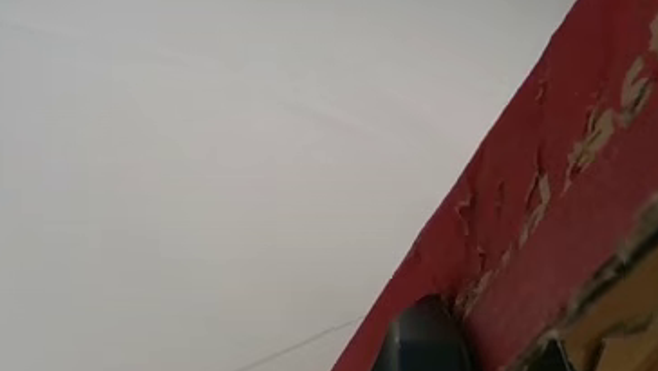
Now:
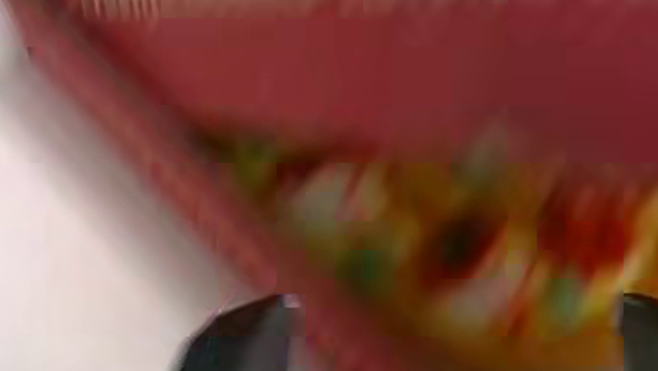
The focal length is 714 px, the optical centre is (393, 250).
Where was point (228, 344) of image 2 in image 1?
on the gripper
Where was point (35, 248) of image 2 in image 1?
out of view
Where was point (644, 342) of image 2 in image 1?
on the gripper
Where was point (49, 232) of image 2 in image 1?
out of view
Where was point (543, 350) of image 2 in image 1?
out of view
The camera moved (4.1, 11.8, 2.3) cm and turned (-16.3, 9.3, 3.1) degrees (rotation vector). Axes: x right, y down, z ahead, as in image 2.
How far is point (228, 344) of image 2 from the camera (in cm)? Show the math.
Match in image 1: it moves with the camera, so can't triangulate
Estimated depth ≈ 8.3 cm
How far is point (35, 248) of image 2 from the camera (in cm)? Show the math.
Match in image 1: out of view, so can't triangulate
Estimated depth ≈ 17.7 cm
